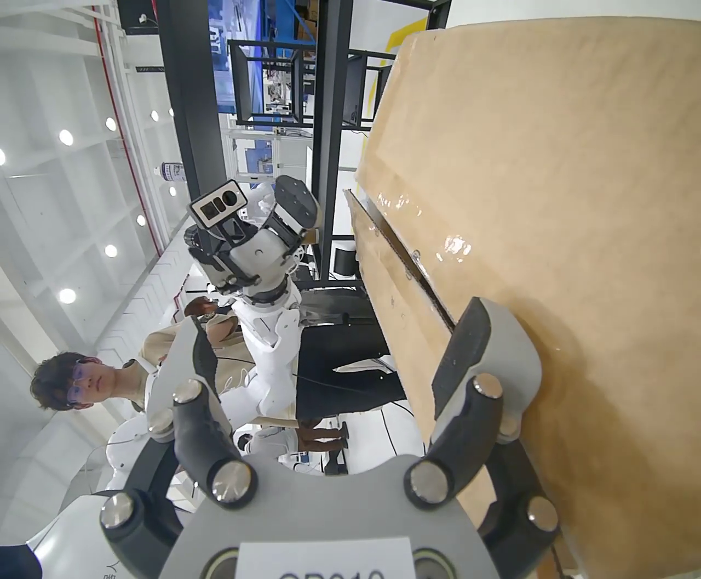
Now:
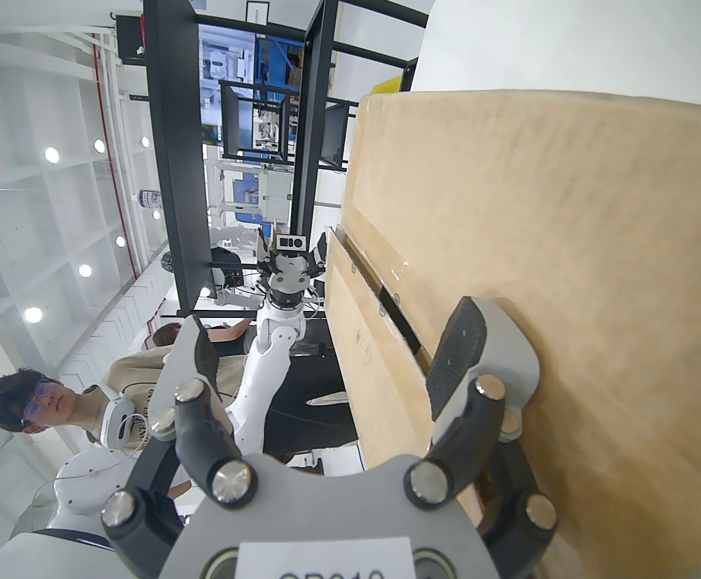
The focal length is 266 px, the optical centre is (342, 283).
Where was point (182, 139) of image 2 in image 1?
[199, 107]
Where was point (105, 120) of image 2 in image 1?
[114, 97]
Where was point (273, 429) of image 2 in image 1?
[303, 393]
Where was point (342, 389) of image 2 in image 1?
[372, 355]
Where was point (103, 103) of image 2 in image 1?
[110, 79]
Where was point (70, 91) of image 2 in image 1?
[77, 69]
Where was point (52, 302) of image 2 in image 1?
[84, 282]
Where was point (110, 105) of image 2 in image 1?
[117, 80]
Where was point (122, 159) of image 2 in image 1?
[134, 135]
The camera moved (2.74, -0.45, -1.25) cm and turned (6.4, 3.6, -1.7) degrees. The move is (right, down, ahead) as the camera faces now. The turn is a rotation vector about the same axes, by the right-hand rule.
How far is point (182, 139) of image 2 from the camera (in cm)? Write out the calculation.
In image 1: (199, 107)
Lens distortion: too large to triangulate
Depth by eye ~ 60.0 cm
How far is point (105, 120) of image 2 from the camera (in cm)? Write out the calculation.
In image 1: (114, 97)
Lens distortion: too large to triangulate
Depth by eye ~ 374.6 cm
